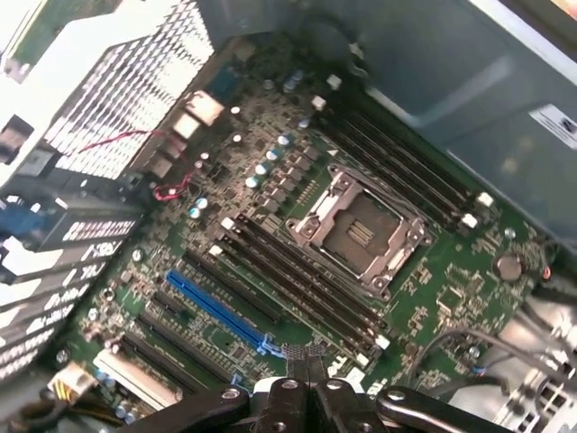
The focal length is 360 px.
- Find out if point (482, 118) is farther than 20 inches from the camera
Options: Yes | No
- No
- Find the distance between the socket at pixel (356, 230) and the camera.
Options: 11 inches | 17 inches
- 11 inches
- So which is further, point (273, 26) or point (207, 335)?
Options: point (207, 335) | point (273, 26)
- point (207, 335)
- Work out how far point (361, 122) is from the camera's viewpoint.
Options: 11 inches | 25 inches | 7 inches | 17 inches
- 11 inches
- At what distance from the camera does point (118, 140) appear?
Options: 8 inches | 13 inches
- 8 inches
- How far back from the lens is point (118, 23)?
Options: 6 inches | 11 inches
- 6 inches
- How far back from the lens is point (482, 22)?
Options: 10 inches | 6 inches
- 6 inches
